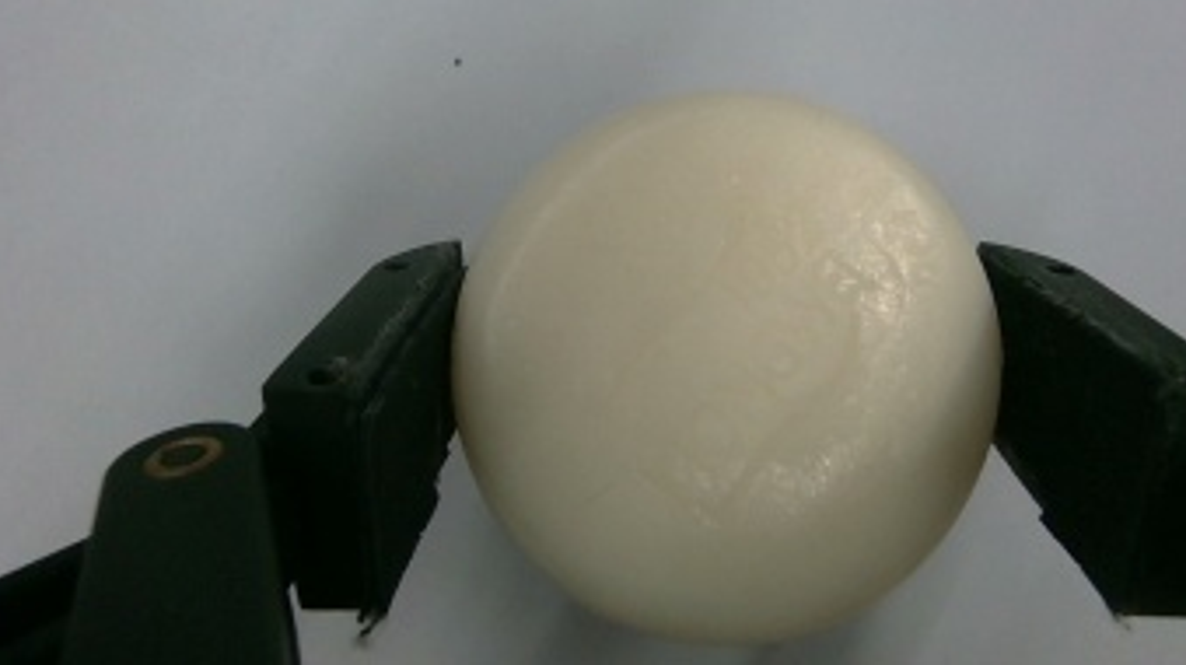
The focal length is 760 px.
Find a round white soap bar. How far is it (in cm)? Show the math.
Position in the image: (729, 341)
Edge pixels: (456, 369), (998, 369)
Size in pixels = 998 - 456 = 542 px
Real size ~ 5.9 cm
Distance = focal length * real size / size in pixels = 760 * 5.9 / 542 = 8.3 cm
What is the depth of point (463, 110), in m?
0.142
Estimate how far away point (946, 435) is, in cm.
7.9
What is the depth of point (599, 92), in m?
0.142
